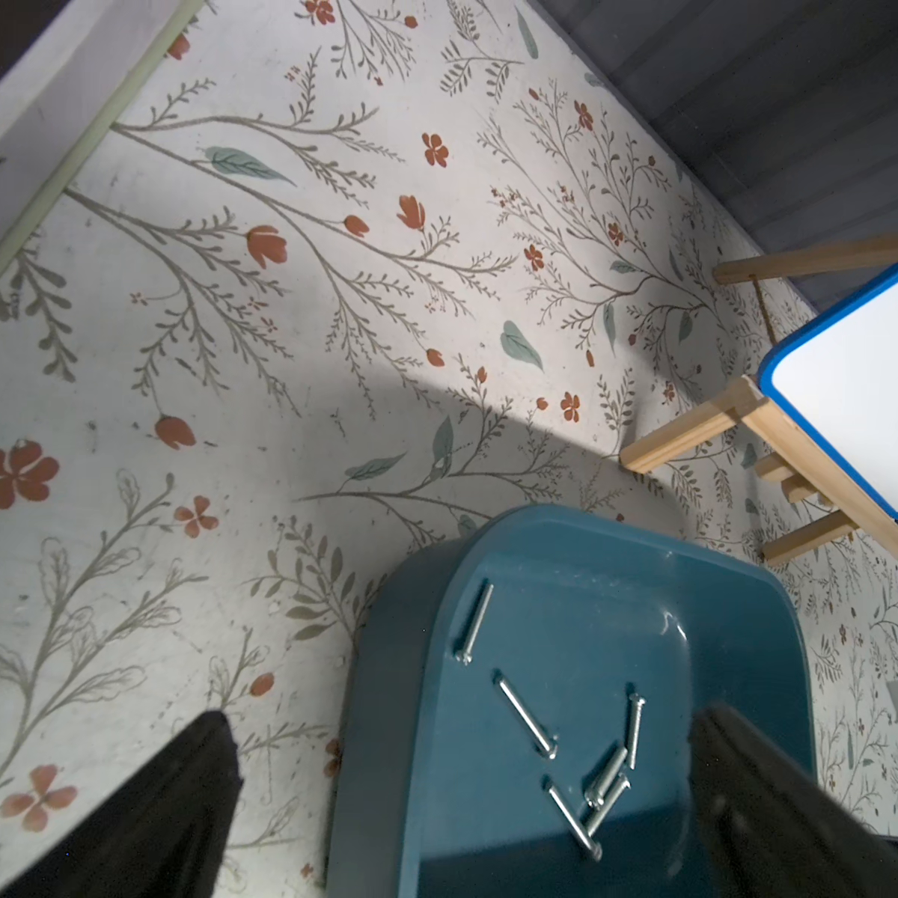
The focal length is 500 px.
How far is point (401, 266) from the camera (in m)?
0.222
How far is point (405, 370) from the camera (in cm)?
21.4
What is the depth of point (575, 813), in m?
0.224
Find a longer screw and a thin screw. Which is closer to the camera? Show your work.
Longer screw: at (636, 703), depth ≈ 25.9 cm
Thin screw: at (546, 743), depth ≈ 21.9 cm
Compare the depths: 21.9 < 25.9
Answer: thin screw
